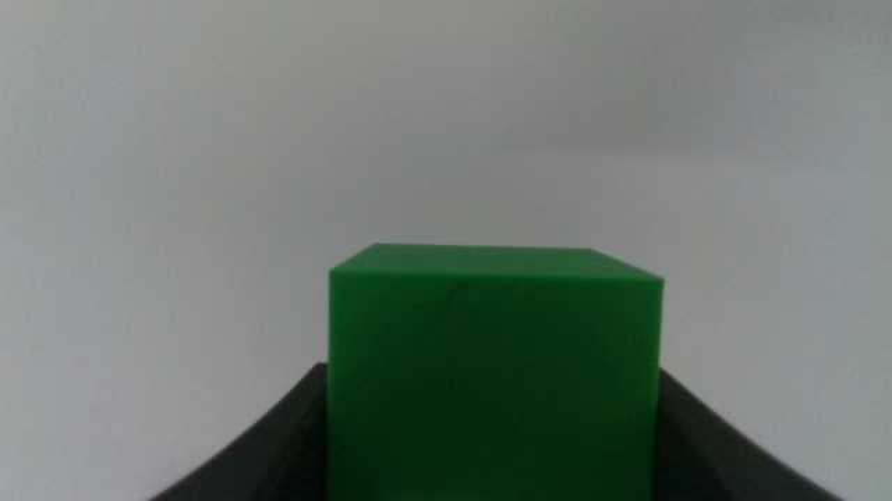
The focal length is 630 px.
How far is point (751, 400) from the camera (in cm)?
24.9
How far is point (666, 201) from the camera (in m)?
0.24
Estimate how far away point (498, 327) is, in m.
0.10
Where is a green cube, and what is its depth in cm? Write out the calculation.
Position in the image: (494, 341)
Endpoints: (329, 372), (656, 377)
Apparent size = √((656 - 329)² + (377 - 372)²) = 327 px
Actual size ≈ 5.5 cm
Distance = focal length × actual size / apparent size = 630 × 5.5 / 327 = 10.6 cm
